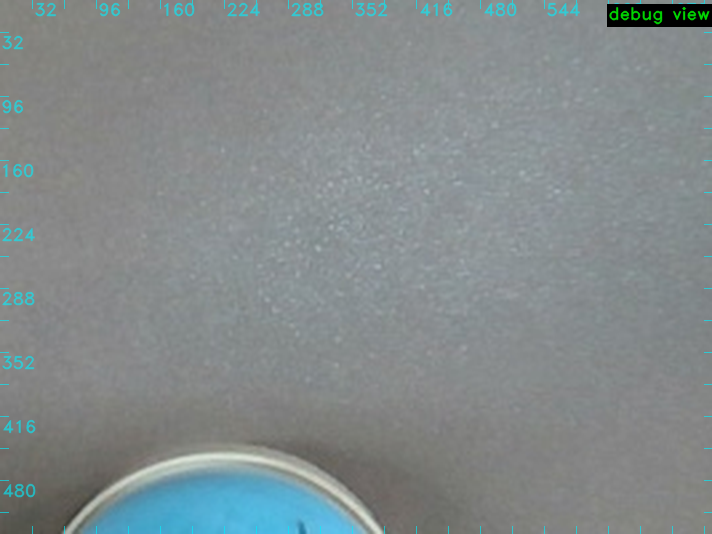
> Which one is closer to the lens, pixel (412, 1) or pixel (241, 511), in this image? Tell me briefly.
Of pixel (412, 1) and pixel (241, 511), the shallower in depth is pixel (241, 511).
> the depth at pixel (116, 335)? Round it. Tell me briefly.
The z-distance from the camera to pixel (116, 335) is 17 cm.
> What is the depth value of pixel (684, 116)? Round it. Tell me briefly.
Pixel (684, 116) sits 19 cm from the camera.
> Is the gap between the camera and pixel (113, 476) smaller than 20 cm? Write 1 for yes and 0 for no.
1
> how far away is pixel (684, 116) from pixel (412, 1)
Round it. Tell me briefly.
A string stretched from pixel (412, 1) to pixel (684, 116) would measure 5 cm.
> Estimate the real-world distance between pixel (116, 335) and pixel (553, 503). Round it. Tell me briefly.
The Euclidean distance from pixel (116, 335) to pixel (553, 503) measures 8 cm.
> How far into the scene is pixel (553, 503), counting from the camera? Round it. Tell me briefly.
From the viewpoint of this photo, pixel (553, 503) is 18 cm away.
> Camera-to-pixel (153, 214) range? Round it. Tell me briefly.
From the viewpoint of this photo, pixel (153, 214) is 18 cm away.
